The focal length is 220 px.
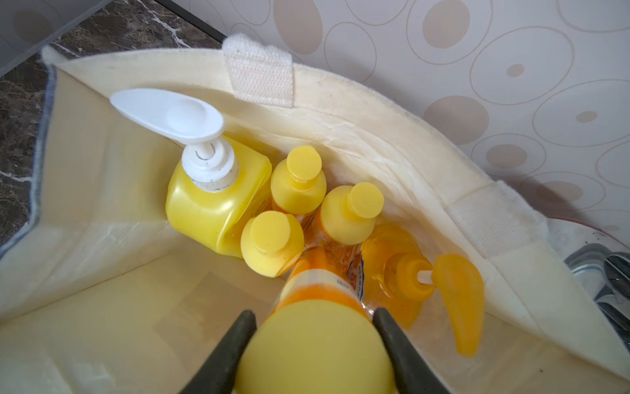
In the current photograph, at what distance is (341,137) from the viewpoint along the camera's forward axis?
16.9cm

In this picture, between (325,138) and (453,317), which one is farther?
(325,138)

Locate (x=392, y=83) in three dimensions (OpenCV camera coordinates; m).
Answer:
(0.146, -0.192, 0.405)

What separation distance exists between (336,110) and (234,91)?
0.213ft

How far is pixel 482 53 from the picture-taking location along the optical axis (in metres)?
0.303

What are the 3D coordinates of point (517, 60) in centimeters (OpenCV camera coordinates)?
(26.9, -16.7, 29.1)

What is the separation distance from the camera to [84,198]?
0.404 feet

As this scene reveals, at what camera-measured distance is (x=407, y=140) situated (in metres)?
0.136

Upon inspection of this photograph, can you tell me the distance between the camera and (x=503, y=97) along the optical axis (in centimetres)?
33.2

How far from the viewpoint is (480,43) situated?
0.296 meters

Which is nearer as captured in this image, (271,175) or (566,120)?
(271,175)

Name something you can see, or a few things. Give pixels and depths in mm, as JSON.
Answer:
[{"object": "amber bottle", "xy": [405, 276], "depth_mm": 172}]

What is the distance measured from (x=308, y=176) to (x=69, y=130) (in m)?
0.132

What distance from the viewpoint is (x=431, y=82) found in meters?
0.370

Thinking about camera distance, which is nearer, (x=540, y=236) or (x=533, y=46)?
(x=540, y=236)

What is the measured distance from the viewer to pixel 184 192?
0.171m

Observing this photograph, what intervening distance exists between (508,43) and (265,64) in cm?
34.1

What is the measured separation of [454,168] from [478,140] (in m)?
0.363
